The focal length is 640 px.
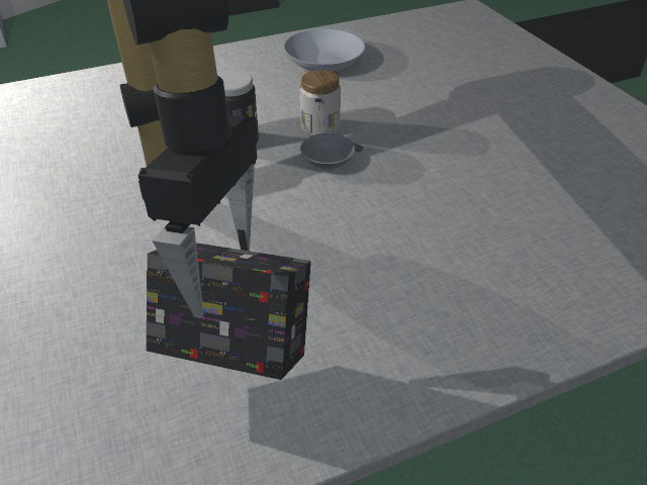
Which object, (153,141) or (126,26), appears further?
(153,141)

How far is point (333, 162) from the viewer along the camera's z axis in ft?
3.732

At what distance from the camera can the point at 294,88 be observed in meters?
1.346

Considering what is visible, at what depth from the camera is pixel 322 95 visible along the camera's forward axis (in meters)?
1.144

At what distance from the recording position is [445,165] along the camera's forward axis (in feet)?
3.733

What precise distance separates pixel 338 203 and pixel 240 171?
0.470m

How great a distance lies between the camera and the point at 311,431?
2.424 ft

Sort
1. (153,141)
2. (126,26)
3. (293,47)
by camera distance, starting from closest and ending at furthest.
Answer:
(126,26), (153,141), (293,47)

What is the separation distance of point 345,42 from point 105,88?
1.772 feet

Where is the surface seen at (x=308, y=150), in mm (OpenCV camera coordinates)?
(-26, -167, 1149)

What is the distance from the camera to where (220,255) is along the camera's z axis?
66.7 centimetres

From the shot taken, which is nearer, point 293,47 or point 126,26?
point 126,26

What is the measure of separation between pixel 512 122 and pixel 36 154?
2.952 feet

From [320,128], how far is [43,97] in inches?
23.41

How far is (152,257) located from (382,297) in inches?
14.26

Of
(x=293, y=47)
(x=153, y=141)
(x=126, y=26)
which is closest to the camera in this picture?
(x=126, y=26)

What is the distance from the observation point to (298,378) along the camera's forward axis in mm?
795

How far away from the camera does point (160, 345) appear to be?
671mm

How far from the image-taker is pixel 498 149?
1176mm

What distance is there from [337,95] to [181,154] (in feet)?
2.159

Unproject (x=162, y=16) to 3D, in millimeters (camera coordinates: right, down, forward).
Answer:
(-119, -167, 470)

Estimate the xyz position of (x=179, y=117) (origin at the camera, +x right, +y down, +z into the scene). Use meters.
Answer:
(-0.118, -0.102, 0.522)
